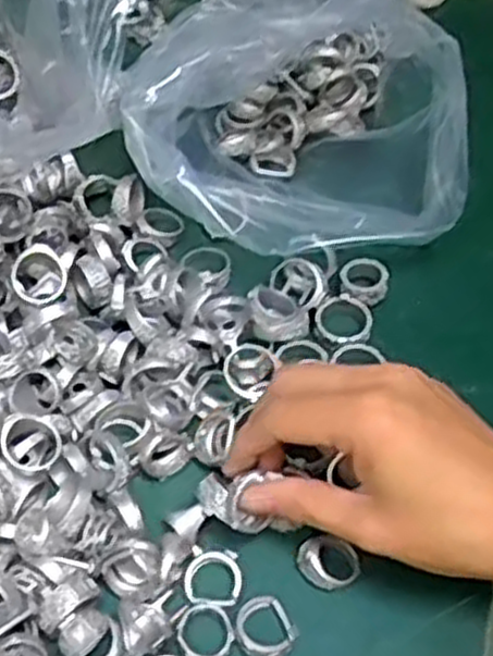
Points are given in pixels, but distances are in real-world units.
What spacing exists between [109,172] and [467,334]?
7.84 inches

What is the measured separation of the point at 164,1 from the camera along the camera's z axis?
55.8cm

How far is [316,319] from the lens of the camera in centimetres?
41.6

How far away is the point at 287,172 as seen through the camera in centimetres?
47.4

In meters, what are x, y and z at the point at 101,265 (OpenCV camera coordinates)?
(-0.070, -0.030, 0.415)

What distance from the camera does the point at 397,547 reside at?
0.31m

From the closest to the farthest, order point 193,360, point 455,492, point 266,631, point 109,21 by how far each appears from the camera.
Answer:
1. point 455,492
2. point 266,631
3. point 193,360
4. point 109,21

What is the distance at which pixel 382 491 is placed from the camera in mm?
307

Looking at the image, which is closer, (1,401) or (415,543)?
(415,543)

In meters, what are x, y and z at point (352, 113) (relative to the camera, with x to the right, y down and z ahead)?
(0.057, -0.117, 0.489)

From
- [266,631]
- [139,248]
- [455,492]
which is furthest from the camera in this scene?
[139,248]

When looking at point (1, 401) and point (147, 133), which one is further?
point (147, 133)

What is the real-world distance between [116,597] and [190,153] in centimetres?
22.8

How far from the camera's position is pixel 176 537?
0.35 metres

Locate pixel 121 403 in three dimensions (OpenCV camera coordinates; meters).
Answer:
(-0.056, 0.034, 0.383)

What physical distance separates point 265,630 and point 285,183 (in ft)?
0.78

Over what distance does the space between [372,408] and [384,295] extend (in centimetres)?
13.0

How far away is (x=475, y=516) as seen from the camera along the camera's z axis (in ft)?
0.98

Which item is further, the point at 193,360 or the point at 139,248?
the point at 139,248

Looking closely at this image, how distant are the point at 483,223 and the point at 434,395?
17.5 cm

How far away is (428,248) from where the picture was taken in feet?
1.48

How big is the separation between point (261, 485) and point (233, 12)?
0.33 m

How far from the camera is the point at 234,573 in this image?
13.71 inches
